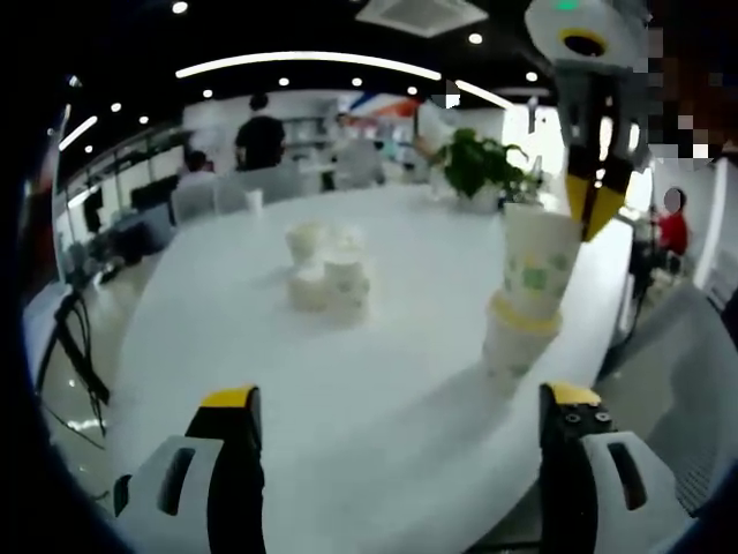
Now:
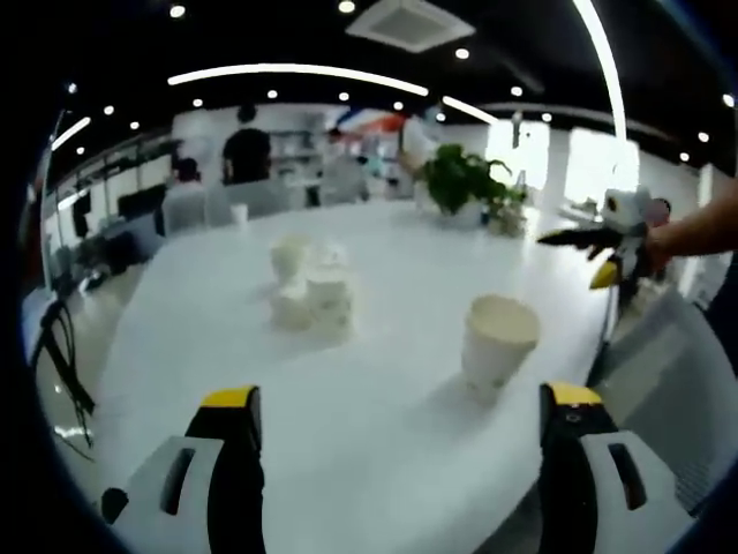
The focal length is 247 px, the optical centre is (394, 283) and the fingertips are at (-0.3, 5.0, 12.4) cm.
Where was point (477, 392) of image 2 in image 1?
[497, 382]
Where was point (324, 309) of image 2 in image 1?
[340, 292]
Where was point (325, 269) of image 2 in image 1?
[342, 252]
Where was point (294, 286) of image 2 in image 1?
[311, 269]
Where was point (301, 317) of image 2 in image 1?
[317, 300]
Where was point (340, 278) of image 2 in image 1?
[357, 261]
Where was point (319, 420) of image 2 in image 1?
[332, 407]
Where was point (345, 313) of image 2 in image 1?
[361, 297]
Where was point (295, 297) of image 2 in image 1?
[312, 279]
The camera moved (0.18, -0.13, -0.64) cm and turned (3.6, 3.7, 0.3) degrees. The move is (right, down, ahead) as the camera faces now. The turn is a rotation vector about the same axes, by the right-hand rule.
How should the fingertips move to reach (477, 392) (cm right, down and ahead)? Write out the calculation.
Match in image 1: (497, 382)
Lens distortion: too large to triangulate
Depth ≈ 22.3 cm
Right of the camera ≈ 8.5 cm
Down from the camera ≈ 11.2 cm
From the fingertips = (right, down, depth) − fingertips = (8.5, 11.2, 22.3) − (-0.3, 5.0, 12.4) = (8.8, 6.2, 9.9) cm
Would the fingertips close on that exact spot? no
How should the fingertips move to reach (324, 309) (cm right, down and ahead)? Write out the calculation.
Match in image 1: (340, 292)
Lens distortion: small
Corrected for the turn = (340, 292) rotated by (-3.6, -3.7, -0.3) degrees = (323, 308)
Parallax in x = 323 − 324 = -1 px, too small to triangulate
Depth ≈ 27.9 cm
Right of the camera ≈ -8.1 cm
Down from the camera ≈ 3.1 cm
From the fingertips = (right, down, depth) − fingertips = (-8.1, 3.1, 27.9) − (-0.3, 5.0, 12.4) = (-7.8, -1.9, 15.5) cm
Would the fingertips close on that exact spot? no
